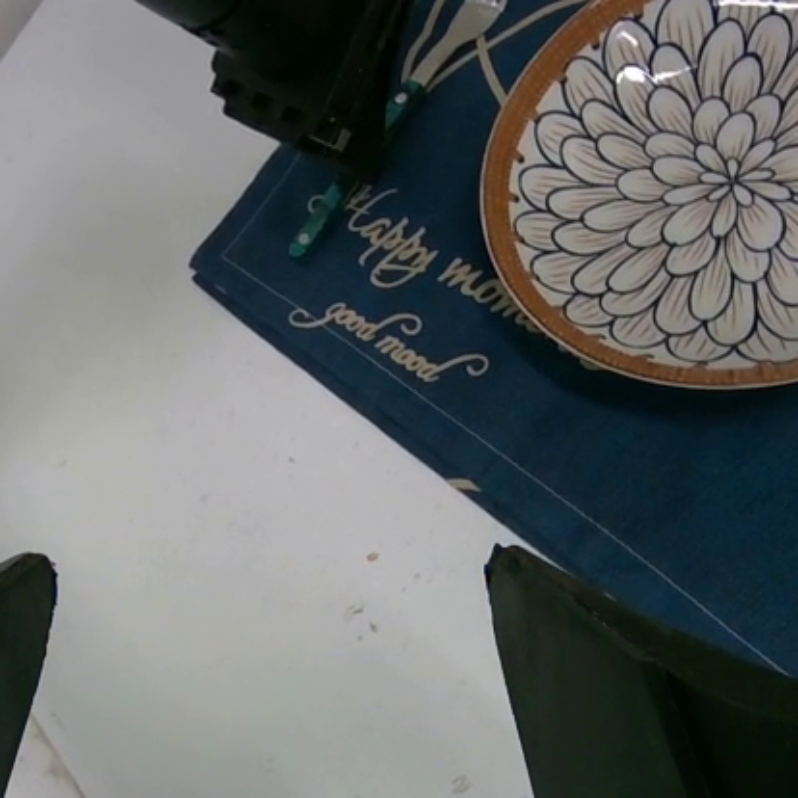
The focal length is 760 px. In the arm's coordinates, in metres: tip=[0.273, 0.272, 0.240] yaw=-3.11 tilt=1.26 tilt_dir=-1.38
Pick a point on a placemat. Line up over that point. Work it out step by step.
Placemat: pixel (744, 515)
Spot straight below the gripper: (509, 659)
Gap right in the picture ≈ 0.100 m
Gap up in the picture ≈ 0.049 m
Picture right, in the arm's axes = (cos(yaw), sin(yaw)) = (cos(-3.11), sin(-3.11)) = (-1.000, -0.032)
Picture up, in the arm's axes = (-sin(yaw), cos(yaw)) = (0.032, -1.000)
Move = gap right × picture right + gap up × picture up = 0.100 × (-1.000, -0.032) + 0.049 × (0.032, -1.000) = (-0.098, -0.052) m
New position = tip + move = (0.273, 0.272) + (-0.098, -0.052) = (0.175, 0.220) m
Length of the move = √((-0.098)² + (-0.052)²) = 0.111 m
Lined up before the move (within 0.02 m)? 0.111 ≥ 0.02, so no
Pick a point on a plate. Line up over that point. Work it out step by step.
Plate: pixel (698, 172)
Spot straight below the gripper: (509, 659)
Gap right in the picture ≈ 0.108 m
Gap up in the picture ≈ 0.201 m
Picture right, in the arm's axes = (cos(yaw), sin(yaw)) = (cos(-3.11), sin(-3.11)) = (-1.000, -0.032)
Picture up, in the arm's axes = (-sin(yaw), cos(yaw)) = (0.032, -1.000)
Move = gap right × picture right + gap up × picture up = 0.108 × (-1.000, -0.032) + 0.201 × (0.032, -1.000) = (-0.102, -0.204) m
New position = tip + move = (0.273, 0.272) + (-0.102, -0.204) = (0.171, 0.068) m
Length of the move = √((-0.102)² + (-0.204)²) = 0.228 m
Lined up before the move (within 0.02 m)? 0.228 ≥ 0.02, so no
